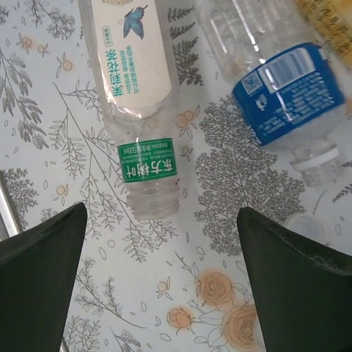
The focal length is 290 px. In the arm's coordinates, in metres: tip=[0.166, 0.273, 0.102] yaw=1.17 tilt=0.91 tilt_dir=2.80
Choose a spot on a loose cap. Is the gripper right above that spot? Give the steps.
Loose cap: at (306, 227)
Spot straight below the gripper: (169, 203)
Gap right in the picture ≈ 0.112 m
Gap up in the picture ≈ -0.020 m
Picture right, in the arm's axes = (cos(yaw), sin(yaw)) = (cos(1.17), sin(1.17)) = (0.390, 0.921)
Picture up, in the arm's axes = (-sin(yaw), cos(yaw)) = (-0.921, 0.390)
Move = gap right × picture right + gap up × picture up = 0.112 × (0.390, 0.921) + (-0.020) × (-0.921, 0.390) = (0.062, 0.095) m
Goal = tip + move = (0.166, 0.273) + (0.062, 0.095) = (0.228, 0.368) m
Length of the move = √(0.062² + 0.095²) = 0.113 m
Lined up (within 0.02 m)? 0.113 ≥ 0.02, so no
